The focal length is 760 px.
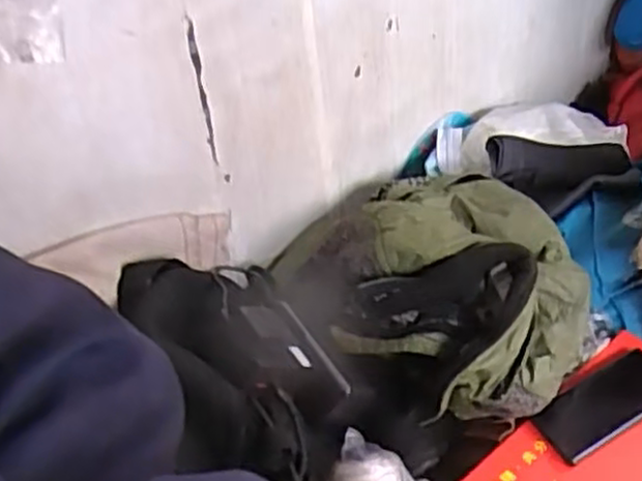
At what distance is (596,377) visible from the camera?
0.75 metres

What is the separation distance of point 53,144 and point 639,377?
0.57 metres

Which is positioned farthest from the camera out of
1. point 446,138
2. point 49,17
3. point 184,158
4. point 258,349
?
point 446,138

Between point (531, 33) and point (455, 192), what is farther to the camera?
point (531, 33)

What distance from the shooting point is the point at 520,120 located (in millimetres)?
861

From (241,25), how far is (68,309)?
15.97 inches

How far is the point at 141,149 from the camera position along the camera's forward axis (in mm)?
696

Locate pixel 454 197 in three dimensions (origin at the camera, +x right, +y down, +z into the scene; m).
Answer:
(0.137, -0.044, 0.770)

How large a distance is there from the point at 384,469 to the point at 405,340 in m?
0.11

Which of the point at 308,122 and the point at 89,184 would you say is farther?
the point at 308,122

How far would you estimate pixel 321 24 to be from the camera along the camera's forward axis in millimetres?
730

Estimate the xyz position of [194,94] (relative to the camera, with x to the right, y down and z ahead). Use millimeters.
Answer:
(-100, -123, 697)

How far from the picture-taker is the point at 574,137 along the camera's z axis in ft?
2.84

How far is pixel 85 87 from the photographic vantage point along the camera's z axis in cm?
63.7

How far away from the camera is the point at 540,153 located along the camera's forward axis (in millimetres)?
855

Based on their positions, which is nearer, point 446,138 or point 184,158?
point 184,158

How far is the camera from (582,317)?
2.295 feet

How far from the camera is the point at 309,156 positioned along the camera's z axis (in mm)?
793

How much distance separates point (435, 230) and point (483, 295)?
7.5cm

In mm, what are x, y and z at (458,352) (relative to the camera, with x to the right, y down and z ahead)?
(124, 101, 674)

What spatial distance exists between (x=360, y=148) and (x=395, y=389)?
0.27m

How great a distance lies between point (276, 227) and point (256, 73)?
0.541 ft

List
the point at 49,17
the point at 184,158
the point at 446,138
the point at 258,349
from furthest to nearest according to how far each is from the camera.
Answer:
the point at 446,138 > the point at 184,158 > the point at 258,349 > the point at 49,17
